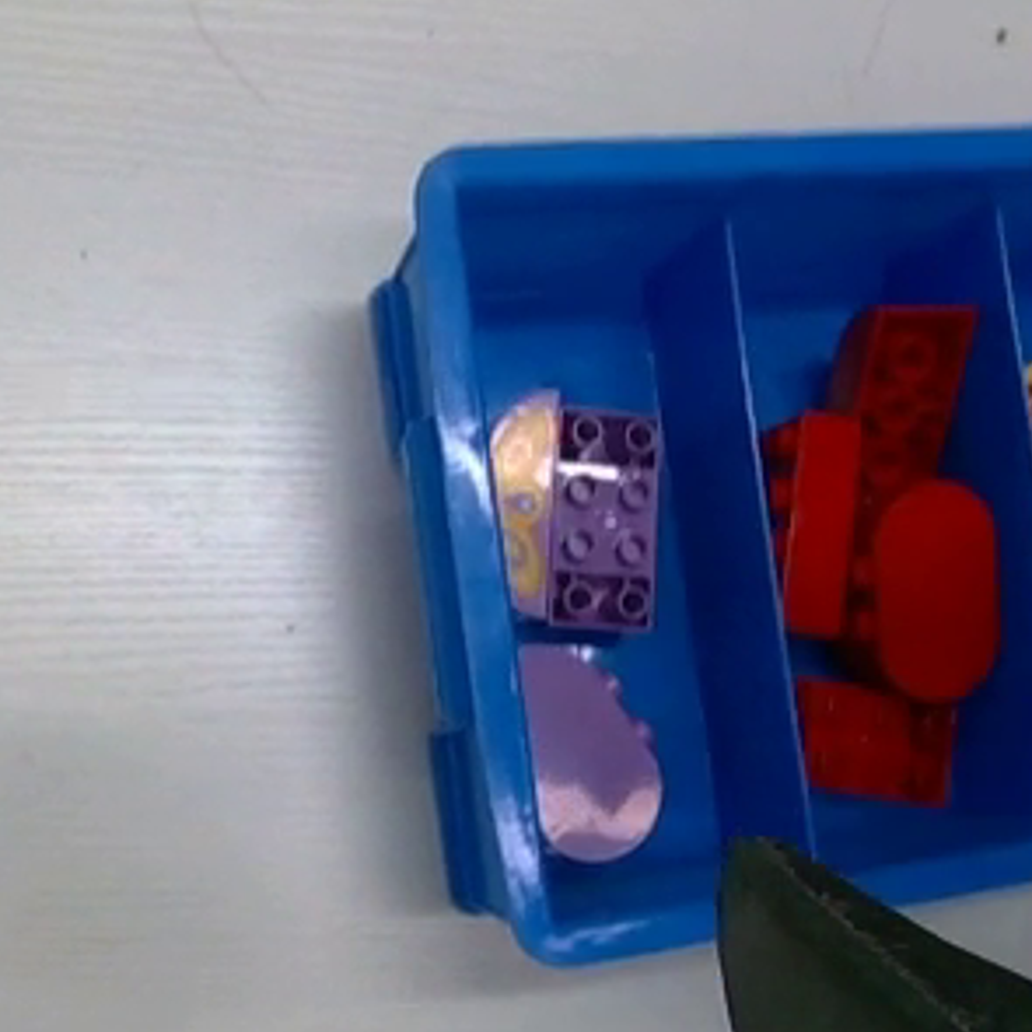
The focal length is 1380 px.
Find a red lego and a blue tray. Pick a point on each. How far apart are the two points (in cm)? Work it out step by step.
Red lego: at (869, 739), depth ~ 40.7 cm
Blue tray: at (680, 278), depth ~ 39.2 cm
Gap in the image plane ~ 14.5 cm
Depth gap = 40.7 - 39.2 = 1.5 cm
Straight-line distance = sqrt(gap in the image plane**2 + depth gap**2) = sqrt(14.5**2 + 1.5**2) = 14.6 cm
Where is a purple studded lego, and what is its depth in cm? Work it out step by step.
Position in the image: (610, 453)
Opposite edges: (599, 627), (608, 414)
Size in the image = sqrt((608 - 599)**2 + (627 - 414)**2) = 213 px
Actual size ~ 6.1 cm
Distance from the camera = focal length * actual size / size in the image = 1380 * 6.1 / 213 = 39.5 cm
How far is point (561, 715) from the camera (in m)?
0.378
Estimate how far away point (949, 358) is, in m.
0.402
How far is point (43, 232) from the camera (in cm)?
39.2
